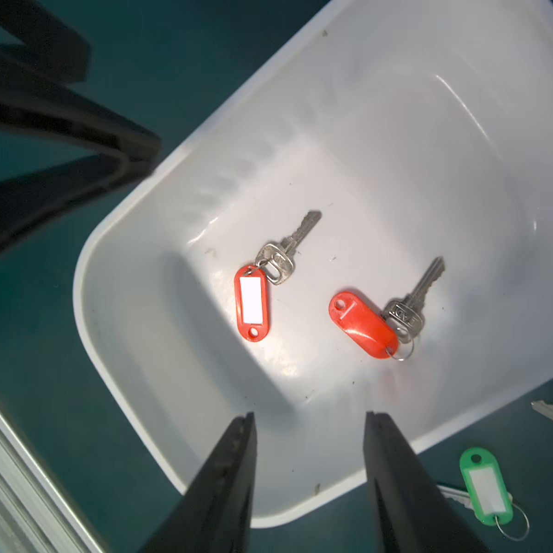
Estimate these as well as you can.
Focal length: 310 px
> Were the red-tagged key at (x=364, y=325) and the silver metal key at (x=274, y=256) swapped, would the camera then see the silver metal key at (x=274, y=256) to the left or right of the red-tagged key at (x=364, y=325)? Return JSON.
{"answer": "right"}
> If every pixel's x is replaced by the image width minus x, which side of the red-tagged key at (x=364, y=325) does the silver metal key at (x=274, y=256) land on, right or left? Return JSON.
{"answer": "right"}
